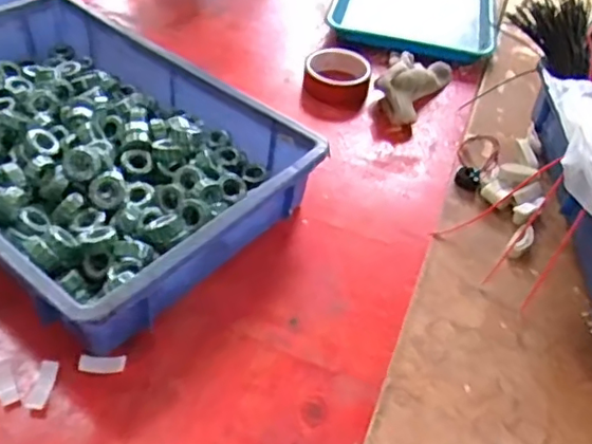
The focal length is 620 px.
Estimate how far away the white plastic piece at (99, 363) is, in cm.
48.6
